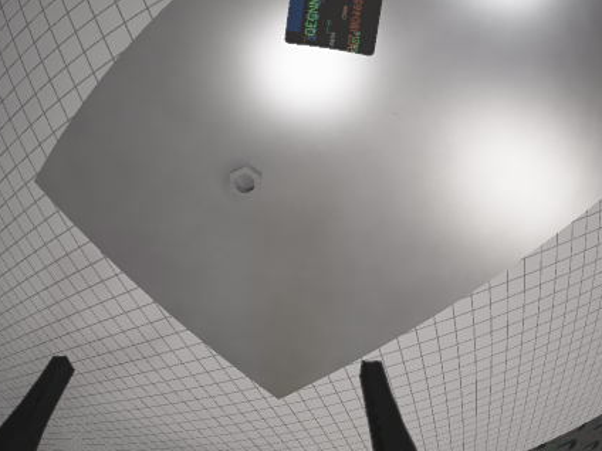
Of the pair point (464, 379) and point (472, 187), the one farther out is point (464, 379).
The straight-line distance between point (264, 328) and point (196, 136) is 0.16 m.
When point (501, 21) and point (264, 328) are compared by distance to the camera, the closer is point (501, 21).
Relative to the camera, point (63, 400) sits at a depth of 0.34 m.
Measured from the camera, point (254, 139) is 0.21 m away.
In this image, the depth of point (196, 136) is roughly 0.21 m.
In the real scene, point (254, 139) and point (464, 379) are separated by 0.31 m, point to point.
